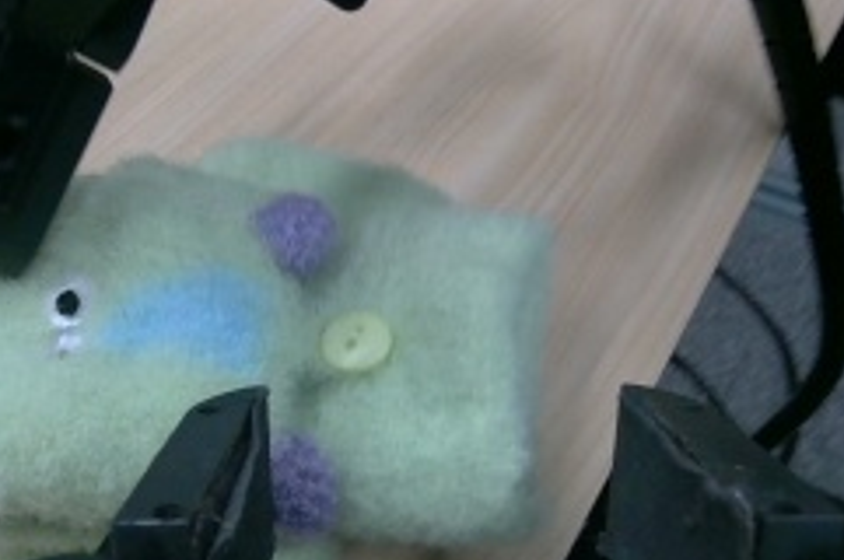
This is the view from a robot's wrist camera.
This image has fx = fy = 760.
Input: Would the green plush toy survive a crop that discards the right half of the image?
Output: Yes
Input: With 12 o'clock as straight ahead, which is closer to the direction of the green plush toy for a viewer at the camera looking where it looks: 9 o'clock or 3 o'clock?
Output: 9 o'clock
